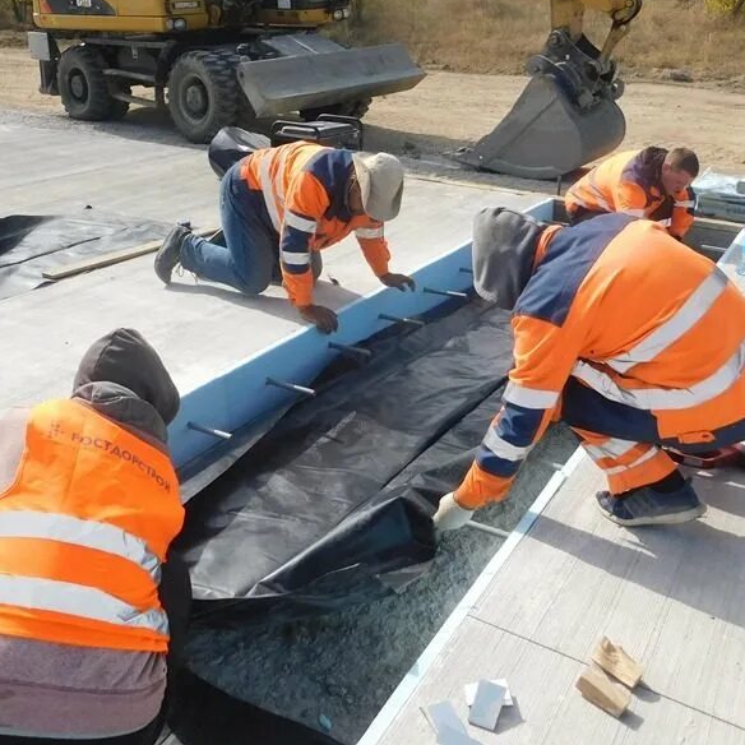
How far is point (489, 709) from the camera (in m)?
1.74
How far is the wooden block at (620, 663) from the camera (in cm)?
183.1
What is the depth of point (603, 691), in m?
1.76
